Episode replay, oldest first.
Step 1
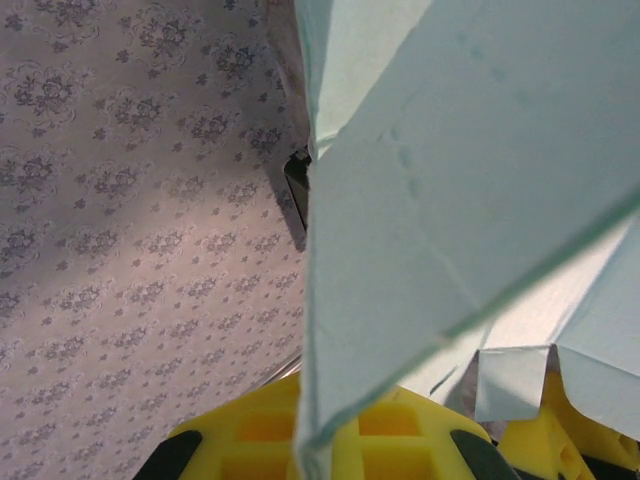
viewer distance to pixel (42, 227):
0.44 m
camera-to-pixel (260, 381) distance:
0.90 m
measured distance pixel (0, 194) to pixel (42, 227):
0.05 m
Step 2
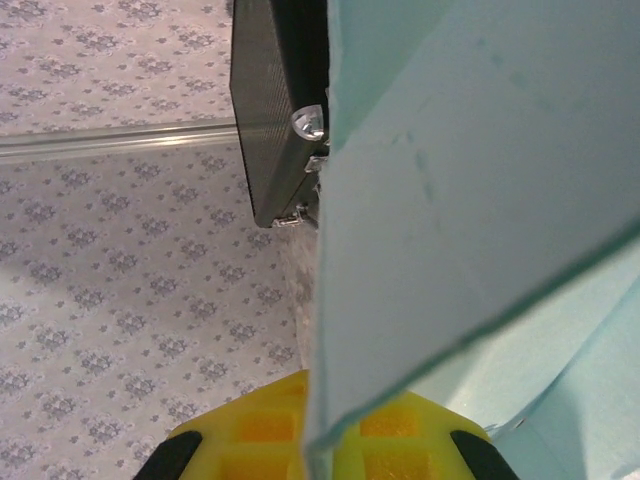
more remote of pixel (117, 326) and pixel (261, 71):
pixel (117, 326)
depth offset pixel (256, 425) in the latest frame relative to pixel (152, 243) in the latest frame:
-0.68 m
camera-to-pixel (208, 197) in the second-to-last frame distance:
0.55 m
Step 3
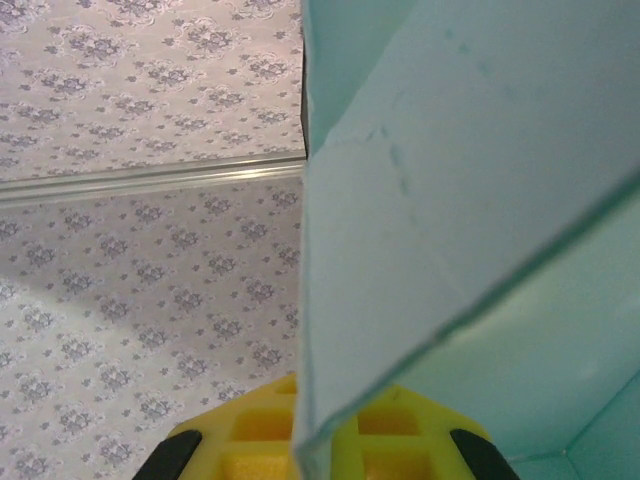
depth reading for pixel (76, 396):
0.65 m
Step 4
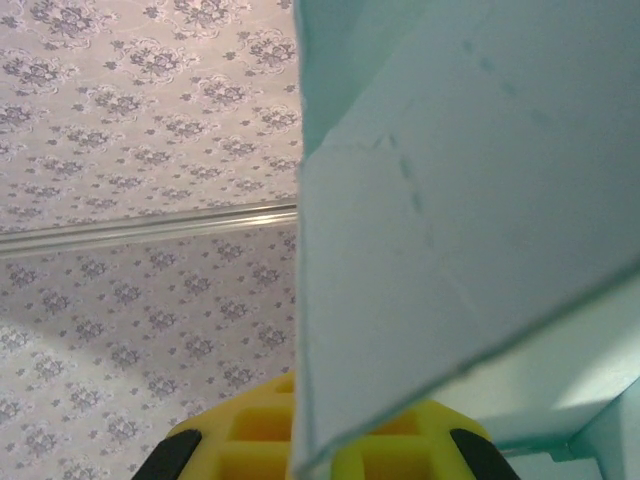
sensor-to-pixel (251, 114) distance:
0.53 m
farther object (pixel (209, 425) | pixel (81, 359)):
pixel (81, 359)
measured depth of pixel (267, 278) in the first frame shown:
0.72 m
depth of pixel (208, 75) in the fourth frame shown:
0.46 m
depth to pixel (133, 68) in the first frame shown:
0.41 m
